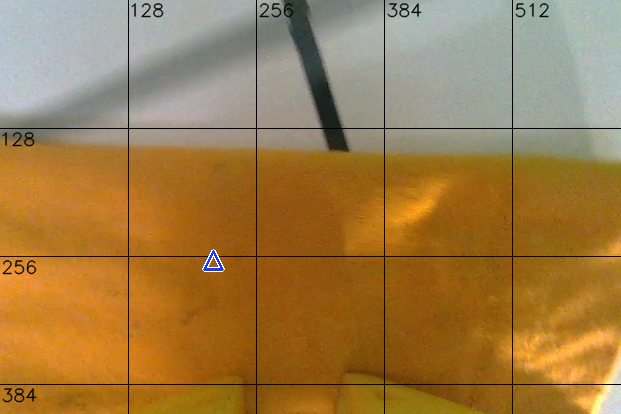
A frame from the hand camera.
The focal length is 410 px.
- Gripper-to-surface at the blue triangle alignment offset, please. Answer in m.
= left 0.017 / up 0.032
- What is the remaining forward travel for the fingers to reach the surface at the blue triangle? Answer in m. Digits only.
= 0.005
